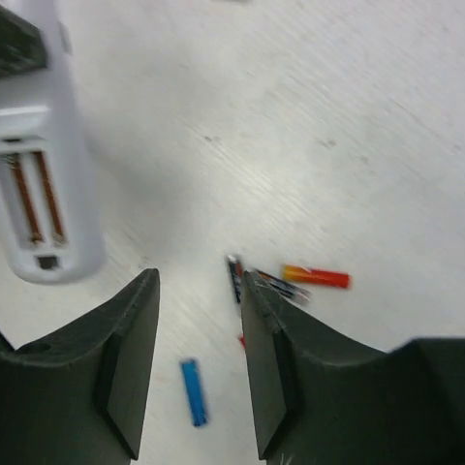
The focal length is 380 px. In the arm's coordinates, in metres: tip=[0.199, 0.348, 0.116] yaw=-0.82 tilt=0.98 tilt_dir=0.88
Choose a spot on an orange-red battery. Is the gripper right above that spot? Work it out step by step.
Orange-red battery: at (291, 273)
Where the gripper would land: (232, 275)
Error right in the image ≈ 0.039 m
Error up in the image ≈ 0.001 m
Image right, in the arm's axes = (cos(yaw), sin(yaw)) = (cos(-0.82), sin(-0.82)) = (0.682, -0.731)
Image up, in the arm's axes = (-sin(yaw), cos(yaw)) = (0.731, 0.682)
Move = error right * image right + error up * image up = 0.039 * (0.682, -0.731) + 0.001 * (0.731, 0.682) = (0.027, -0.028) m
Goal = tip + move = (0.199, 0.348) + (0.027, -0.028) = (0.226, 0.320) m
Length of the move = sqrt(0.027^2 + (-0.028)^2) = 0.039 m
Lined up (within 0.02 m)? 0.039 >= 0.02, so no
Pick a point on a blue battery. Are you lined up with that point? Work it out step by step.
Blue battery: at (190, 365)
Where the gripper would land: (232, 275)
Error right in the image ≈ -0.028 m
Error up in the image ≈ -0.063 m
Image right, in the arm's axes = (cos(yaw), sin(yaw)) = (cos(-0.82), sin(-0.82)) = (0.682, -0.731)
Image up, in the arm's axes = (-sin(yaw), cos(yaw)) = (0.731, 0.682)
Move = error right * image right + error up * image up = -0.028 * (0.682, -0.731) + (-0.063) * (0.731, 0.682) = (-0.065, -0.022) m
Goal = tip + move = (0.199, 0.348) + (-0.065, -0.022) = (0.134, 0.326) m
Length of the move = sqrt((-0.065)^2 + (-0.022)^2) = 0.069 m
Lined up (within 0.02 m)? 0.069 >= 0.02, so no
